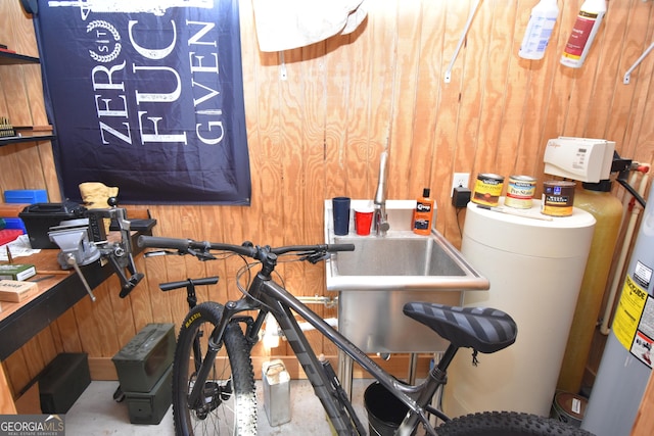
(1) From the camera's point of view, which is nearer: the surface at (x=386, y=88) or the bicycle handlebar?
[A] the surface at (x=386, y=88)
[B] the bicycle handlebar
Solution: B
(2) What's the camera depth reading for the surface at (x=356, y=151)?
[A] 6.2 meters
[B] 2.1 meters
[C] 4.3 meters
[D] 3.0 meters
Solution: B
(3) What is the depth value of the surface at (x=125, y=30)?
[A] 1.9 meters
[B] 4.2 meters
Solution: A
